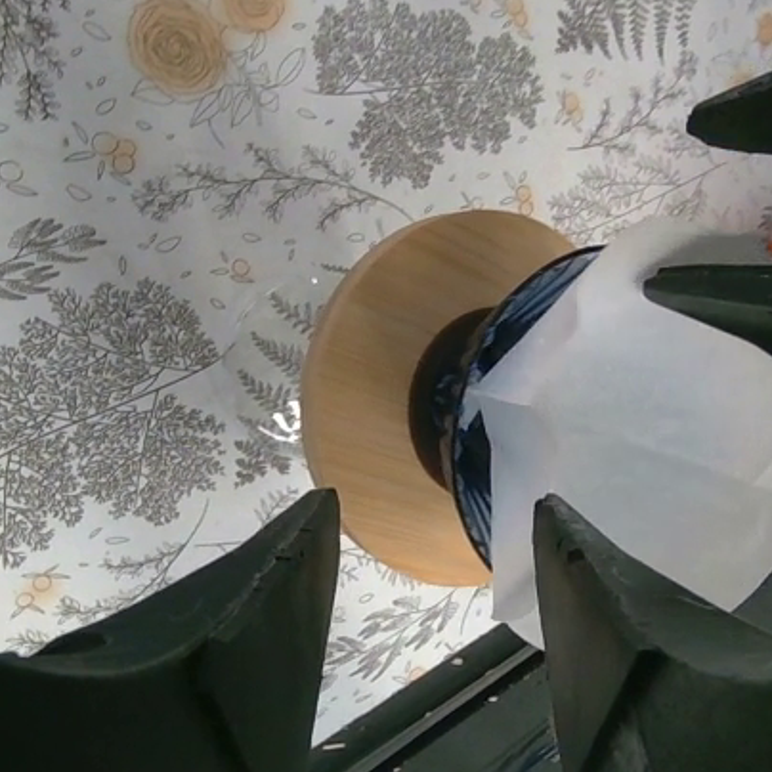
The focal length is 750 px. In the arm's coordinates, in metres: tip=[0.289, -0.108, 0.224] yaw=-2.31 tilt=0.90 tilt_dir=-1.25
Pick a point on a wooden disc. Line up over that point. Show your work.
Wooden disc: at (450, 266)
Going straight down, the gripper lands at: (299, 454)
Gap right in the picture ~ 0.044 m
Gap up in the picture ~ 0.054 m
Picture right, in the arm's axes = (cos(yaw), sin(yaw)) = (cos(-2.31), sin(-2.31)) = (-0.674, -0.739)
Picture up, in the arm's axes = (-sin(yaw), cos(yaw)) = (0.739, -0.674)
Move = gap right * picture right + gap up * picture up = 0.044 * (-0.674, -0.739) + 0.054 * (0.739, -0.674) = (0.010, -0.069) m
Target = tip + move = (0.289, -0.108) + (0.010, -0.069) = (0.299, -0.177) m
Length of the move = sqrt(0.010**2 + (-0.069)**2) = 0.070 m
Lined up before moving (within 0.02 m)? 0.070 >= 0.02, so no
